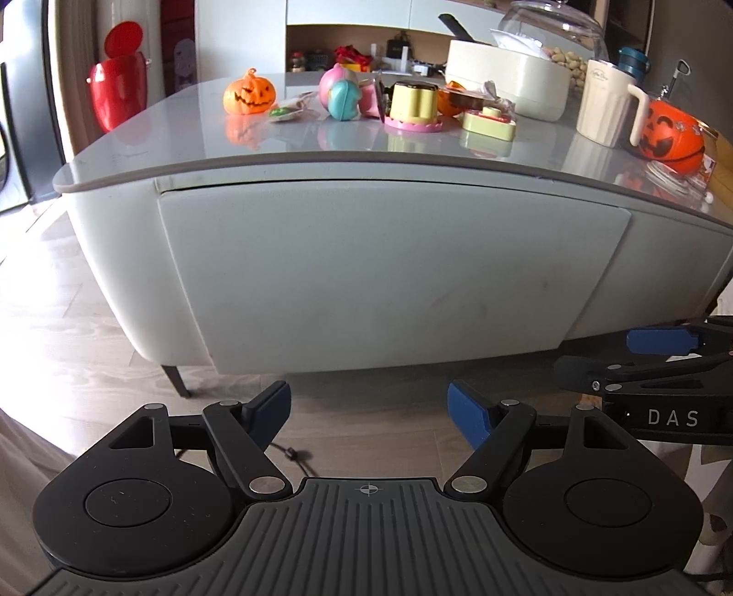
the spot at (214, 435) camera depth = 0.08 meters
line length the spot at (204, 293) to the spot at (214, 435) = 0.24 meters
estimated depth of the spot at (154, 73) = 1.12 meters
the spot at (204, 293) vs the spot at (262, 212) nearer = the spot at (262, 212)
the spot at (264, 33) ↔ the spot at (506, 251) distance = 1.59 meters
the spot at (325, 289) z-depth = 0.31 meters
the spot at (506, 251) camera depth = 0.30 meters
